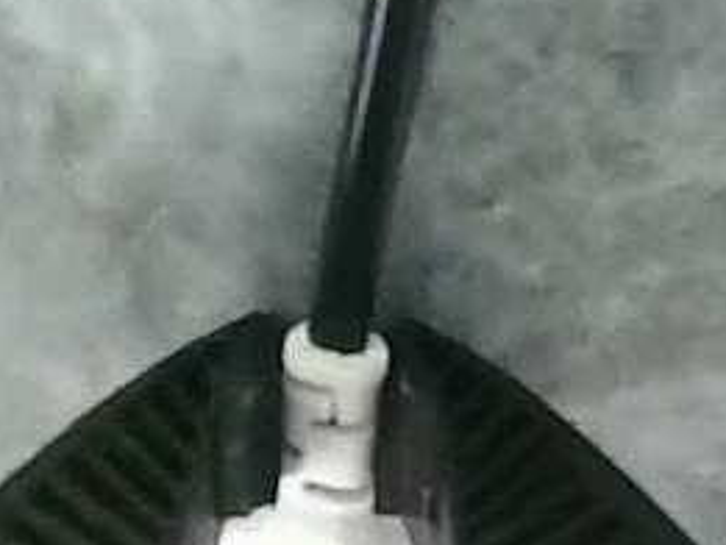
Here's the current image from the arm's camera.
does point x=385, y=118 sit closer to the lens than point x=296, y=543 does -> Yes
Guess how far point x=279, y=429 is from the lens. Report lengths in inches. A rough figure will do. -> 5 in
Please report the distance between the lens and point x=388, y=262. Report lengths in inches. A rough figure will do. -> 5 in
For this image, determine the depth of point x=438, y=129. Report lengths in inches. A rough figure will do. -> 4 in
If I'm looking through this camera, how far away is point x=399, y=354 in inches? A rough figure will do. -> 5 in
what depth is point x=299, y=301 at
Report lengths in inches. A rough figure will do. -> 5 in
